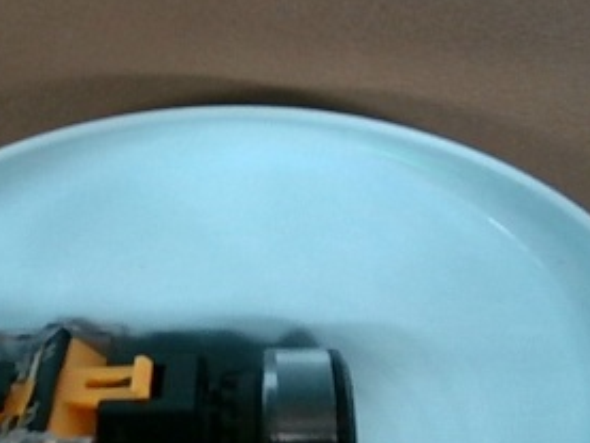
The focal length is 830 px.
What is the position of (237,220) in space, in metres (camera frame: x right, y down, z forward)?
(-0.010, 0.000, 0.145)

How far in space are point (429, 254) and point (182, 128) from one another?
0.165ft

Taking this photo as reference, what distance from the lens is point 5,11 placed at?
125mm

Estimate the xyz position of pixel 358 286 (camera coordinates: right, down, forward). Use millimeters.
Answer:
(11, 12, 154)

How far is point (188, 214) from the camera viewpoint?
0.471 feet

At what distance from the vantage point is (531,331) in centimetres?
16.1

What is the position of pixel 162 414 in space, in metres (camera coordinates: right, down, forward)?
(-0.021, 0.031, 0.133)

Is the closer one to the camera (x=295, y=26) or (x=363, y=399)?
(x=295, y=26)

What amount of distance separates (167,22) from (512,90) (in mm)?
59

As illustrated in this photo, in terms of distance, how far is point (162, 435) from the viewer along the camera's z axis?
0.132 metres

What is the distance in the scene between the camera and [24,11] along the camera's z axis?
12.6 cm

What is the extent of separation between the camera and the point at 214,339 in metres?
0.157

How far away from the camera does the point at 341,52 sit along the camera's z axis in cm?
13.5

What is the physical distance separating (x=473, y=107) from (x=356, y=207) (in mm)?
26

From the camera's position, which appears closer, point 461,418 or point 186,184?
point 186,184

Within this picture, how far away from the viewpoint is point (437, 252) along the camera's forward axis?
15.1 cm

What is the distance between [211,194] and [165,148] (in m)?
0.012

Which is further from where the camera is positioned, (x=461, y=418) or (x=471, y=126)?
(x=461, y=418)

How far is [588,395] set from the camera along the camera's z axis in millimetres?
168

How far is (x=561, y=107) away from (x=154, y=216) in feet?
0.237
